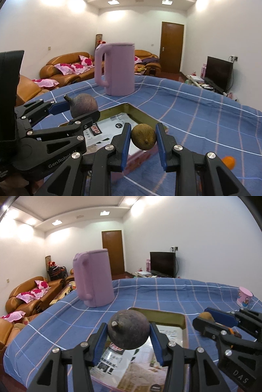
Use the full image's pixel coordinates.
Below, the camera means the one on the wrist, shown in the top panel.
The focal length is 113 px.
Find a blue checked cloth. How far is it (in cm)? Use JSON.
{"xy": [205, 113], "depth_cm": 33.8}
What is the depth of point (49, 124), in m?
0.234
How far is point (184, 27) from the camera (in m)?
3.512
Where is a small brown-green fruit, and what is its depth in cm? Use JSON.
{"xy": [144, 136], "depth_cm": 10.4}
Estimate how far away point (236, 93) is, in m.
1.157
